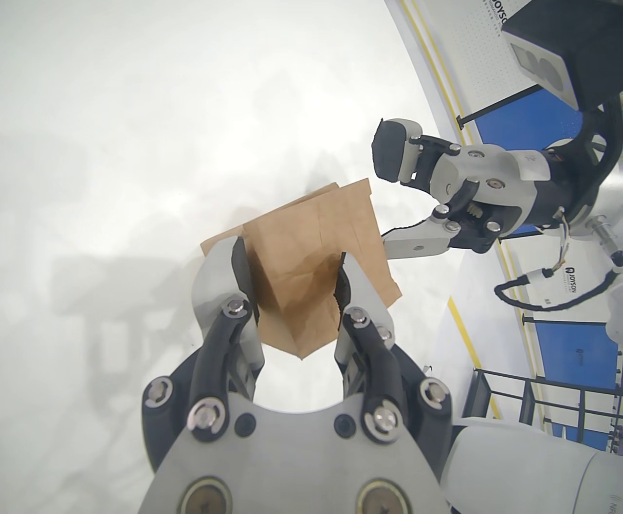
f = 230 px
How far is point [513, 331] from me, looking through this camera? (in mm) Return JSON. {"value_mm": 2836}
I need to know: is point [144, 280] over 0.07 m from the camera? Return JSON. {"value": true}
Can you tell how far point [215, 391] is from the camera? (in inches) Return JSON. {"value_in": 2.5}
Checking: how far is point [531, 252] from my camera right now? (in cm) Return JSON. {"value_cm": 268.8}
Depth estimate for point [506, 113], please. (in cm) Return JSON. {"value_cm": 206.5}
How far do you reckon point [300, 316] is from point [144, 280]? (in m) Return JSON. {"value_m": 0.104}
